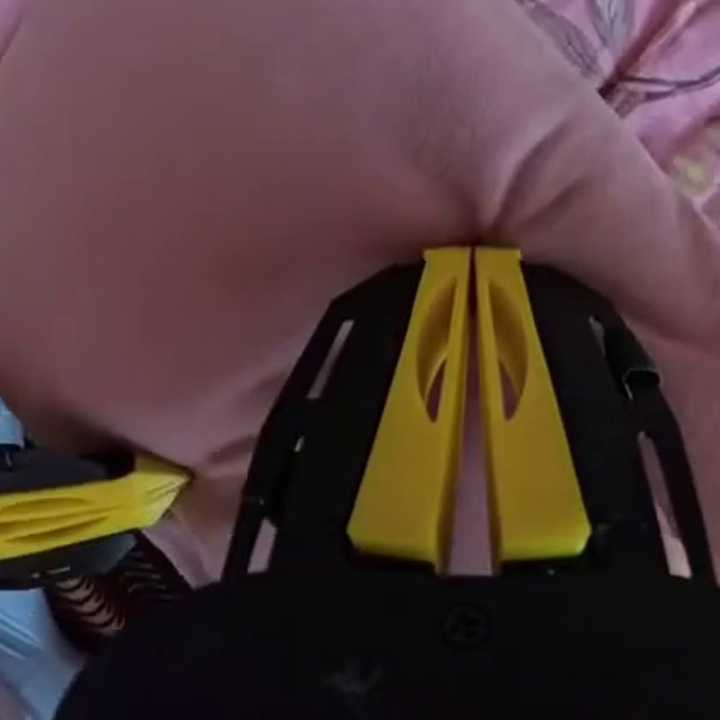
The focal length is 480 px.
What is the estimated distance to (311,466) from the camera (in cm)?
7.6

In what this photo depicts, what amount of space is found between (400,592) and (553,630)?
18mm

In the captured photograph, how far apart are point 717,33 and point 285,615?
0.209 m

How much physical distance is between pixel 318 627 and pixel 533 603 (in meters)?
0.025

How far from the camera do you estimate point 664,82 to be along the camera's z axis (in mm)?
125

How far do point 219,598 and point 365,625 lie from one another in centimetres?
1.9

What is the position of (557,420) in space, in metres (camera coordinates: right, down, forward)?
(0.031, 0.011, 0.074)

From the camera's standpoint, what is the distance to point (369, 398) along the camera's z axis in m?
0.083

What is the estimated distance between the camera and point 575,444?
7.0 cm

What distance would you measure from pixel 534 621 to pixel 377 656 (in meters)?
0.018

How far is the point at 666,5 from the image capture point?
116 millimetres

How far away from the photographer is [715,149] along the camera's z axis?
12.5 centimetres

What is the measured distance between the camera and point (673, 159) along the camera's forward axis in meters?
0.132

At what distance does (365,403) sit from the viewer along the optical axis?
8.3cm

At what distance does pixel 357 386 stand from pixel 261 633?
4.4cm

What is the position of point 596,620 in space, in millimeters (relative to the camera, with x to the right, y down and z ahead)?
(25, 31, 47)

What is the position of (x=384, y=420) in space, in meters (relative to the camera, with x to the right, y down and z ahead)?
(0.004, 0.010, 0.080)

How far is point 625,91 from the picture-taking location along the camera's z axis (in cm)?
13.1
